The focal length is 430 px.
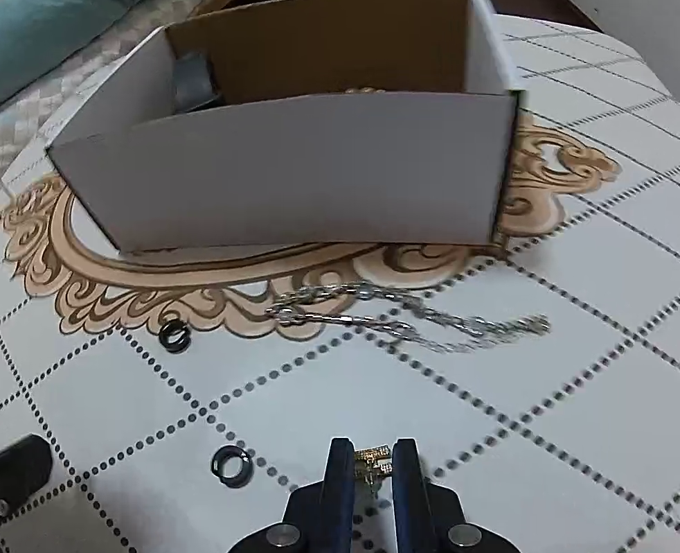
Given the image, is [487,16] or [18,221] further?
[18,221]

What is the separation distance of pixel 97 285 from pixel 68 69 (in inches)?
16.63

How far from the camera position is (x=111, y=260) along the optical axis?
19.4 cm

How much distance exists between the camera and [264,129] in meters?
0.131

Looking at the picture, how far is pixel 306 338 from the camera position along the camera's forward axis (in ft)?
0.497

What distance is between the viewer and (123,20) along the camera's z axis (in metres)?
0.494

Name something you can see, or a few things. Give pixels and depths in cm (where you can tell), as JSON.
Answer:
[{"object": "box", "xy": [305, 177], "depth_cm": 14.8}, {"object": "tiny gold earring", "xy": [373, 461], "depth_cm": 12.2}, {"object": "chain", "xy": [410, 315]}]

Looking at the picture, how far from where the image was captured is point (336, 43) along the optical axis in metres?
0.211

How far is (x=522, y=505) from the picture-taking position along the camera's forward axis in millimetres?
106

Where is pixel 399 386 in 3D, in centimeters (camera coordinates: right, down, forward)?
(2.0, 3.6, 13.6)

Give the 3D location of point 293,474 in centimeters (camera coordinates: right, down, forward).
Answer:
(-1.5, 6.1, 12.3)

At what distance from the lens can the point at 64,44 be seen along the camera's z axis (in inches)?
15.74

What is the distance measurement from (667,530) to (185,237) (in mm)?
219

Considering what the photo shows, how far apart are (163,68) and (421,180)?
0.567 feet

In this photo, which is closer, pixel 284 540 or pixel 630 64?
pixel 284 540

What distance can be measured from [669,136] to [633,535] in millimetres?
236

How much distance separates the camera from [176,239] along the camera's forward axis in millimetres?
182

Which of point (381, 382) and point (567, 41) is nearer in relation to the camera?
point (381, 382)
